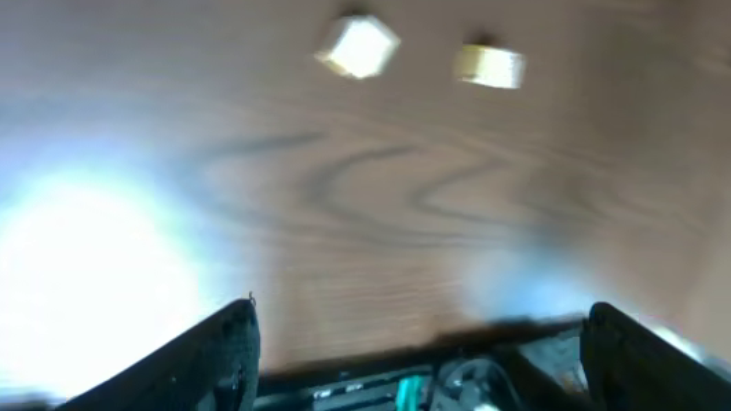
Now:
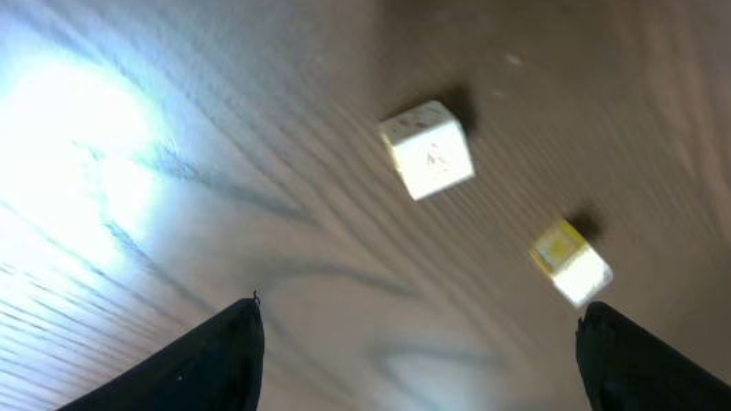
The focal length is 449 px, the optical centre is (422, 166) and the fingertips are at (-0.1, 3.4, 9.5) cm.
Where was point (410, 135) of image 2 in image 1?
[335, 44]
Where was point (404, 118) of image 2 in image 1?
[327, 39]
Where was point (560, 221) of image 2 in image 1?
[463, 47]
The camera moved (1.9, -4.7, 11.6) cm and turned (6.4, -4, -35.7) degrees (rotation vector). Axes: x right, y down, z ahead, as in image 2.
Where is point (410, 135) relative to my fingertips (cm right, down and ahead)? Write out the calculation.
Match in image 1: (335, 44)
Lens distortion: small
Corrected for the turn = (335, 44) rotated by (-6.4, 4, 35.7) degrees = (437, 77)
Disparity in y = 77 - 135 = -58 px
Pixels from centre = 77 - 166 = -89 px
Depth = (focal length × move down - pixels from centre × move ahead) / disparity = (449 × (-4.7) - (-89) × 11.6) / (-58) = (-2110.3 - (-1032.4)) / (-58) = -1077.9 / (-58) = 18.6 cm
Right of the camera = (x - centre x) × depth / focal length = (410 - 422) × 18.6 / 449 = -0.5 cm
Down from the camera = (y - centre y) × depth / focal length = (135 - 166) × 18.6 / 449 = -1.3 cm
Offset = (right, down, depth) - fingertips = (-0.5, -1.3, 18.6) - (-0.1, 3.4, 9.5) = (-0.4, -4.7, 9.1) cm
Between the fingers? no
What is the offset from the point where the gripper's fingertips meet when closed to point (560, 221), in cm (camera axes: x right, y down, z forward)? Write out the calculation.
Match in image 1: (463, 47)
Lens distortion: small
Corrected for the turn = (463, 47) rotated by (-6.4, 4, 35.7) degrees = (539, 150)
Disparity in y = 150 - 221 = -71 px
Pixels from centre = 150 - 166 = -16 px
Depth = (focal length × move down - pixels from centre × move ahead) / disparity = (449 × (-4.7) - (-16) × 11.6) / (-71) = (-2110.3 - (-185.6)) / (-71) = -1924.7 / (-71) = 27.1 cm
Right of the camera = (x - centre x) × depth / focal length = (560 - 422) × 27.1 / 449 = 8.3 cm
Down from the camera = (y - centre y) × depth / focal length = (221 - 166) × 27.1 / 449 = 3.3 cm
Offset = (right, down, depth) - fingertips = (8.3, 3.3, 27.1) - (-0.1, 3.4, 9.5) = (8.4, -0.1, 17.6) cm
Between the fingers? no
